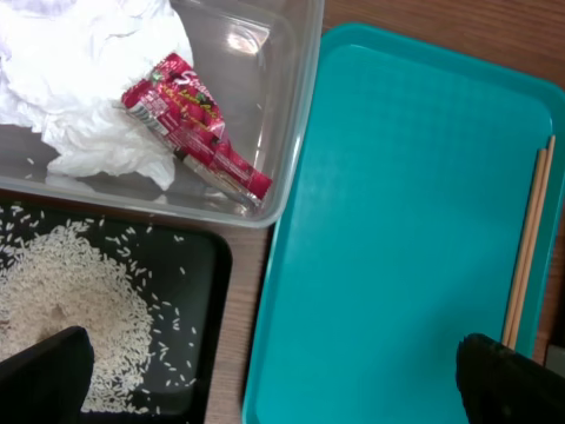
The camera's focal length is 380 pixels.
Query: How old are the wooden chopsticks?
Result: Can't tell from the photo
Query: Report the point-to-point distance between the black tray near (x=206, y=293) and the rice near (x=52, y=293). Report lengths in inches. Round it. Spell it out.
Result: Five inches
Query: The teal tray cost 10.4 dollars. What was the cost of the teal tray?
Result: 10.4 dollars
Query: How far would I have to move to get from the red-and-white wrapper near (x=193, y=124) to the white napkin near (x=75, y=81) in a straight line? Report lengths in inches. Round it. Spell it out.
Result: Four inches
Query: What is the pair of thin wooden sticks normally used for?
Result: Picking up food
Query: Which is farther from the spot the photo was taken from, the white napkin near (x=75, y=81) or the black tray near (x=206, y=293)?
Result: The black tray
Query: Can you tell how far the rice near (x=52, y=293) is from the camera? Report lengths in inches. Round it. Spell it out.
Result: Twelve inches
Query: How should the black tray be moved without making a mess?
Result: Keep it level and move it slowly so the loose grains don't spill.
